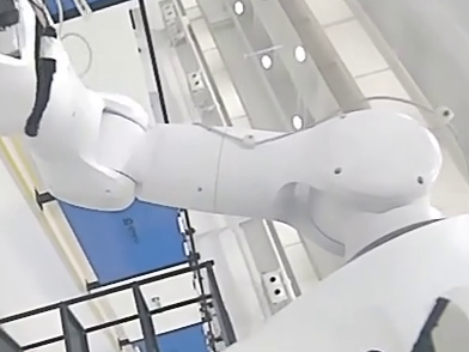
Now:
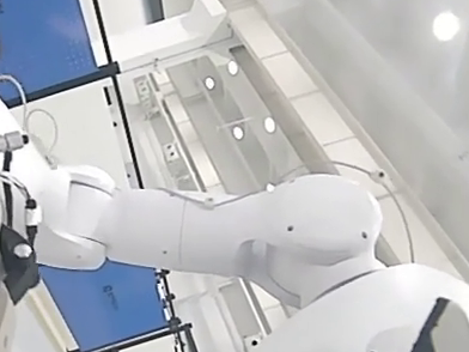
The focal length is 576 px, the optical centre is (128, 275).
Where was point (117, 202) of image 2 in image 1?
[151, 137]
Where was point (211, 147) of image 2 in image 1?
[237, 77]
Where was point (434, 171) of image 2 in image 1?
out of view
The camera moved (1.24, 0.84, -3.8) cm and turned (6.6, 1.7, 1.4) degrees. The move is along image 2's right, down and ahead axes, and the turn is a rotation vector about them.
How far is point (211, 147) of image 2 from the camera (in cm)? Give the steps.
Same point in image 1: (237, 77)
Lens distortion: small
Without the rotation = (237, 77) rotated by (-6.6, -1.7, -1.4) degrees = (212, 147)
Shift in x = 212 − 211 = 1 px, too small to triangulate
Estimated depth ≈ 628.3 cm
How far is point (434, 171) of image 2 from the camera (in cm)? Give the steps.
Same point in image 1: out of view, so can't triangulate
Estimated depth ≈ 488.9 cm
